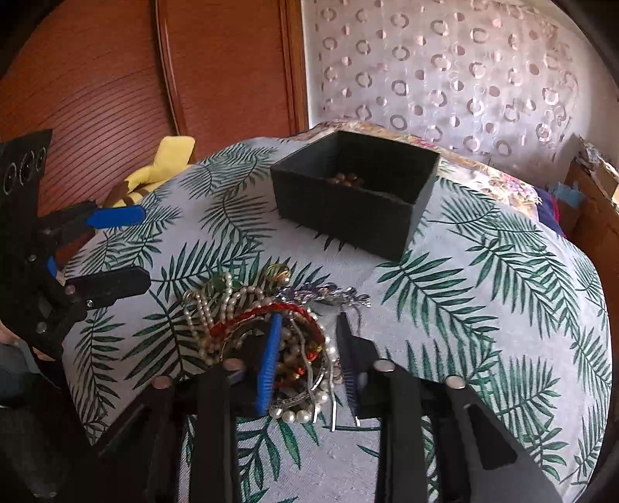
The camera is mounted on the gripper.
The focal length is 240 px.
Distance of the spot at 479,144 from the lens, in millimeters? Approx. 1386 mm
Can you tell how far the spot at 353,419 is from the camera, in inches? Approx. 4.3 in
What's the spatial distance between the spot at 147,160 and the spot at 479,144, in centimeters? Approx. 218.6 cm
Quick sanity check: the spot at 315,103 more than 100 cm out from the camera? Yes
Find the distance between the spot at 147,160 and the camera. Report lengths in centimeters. Approx. 69.3 cm
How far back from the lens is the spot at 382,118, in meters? Approx. 1.757 m
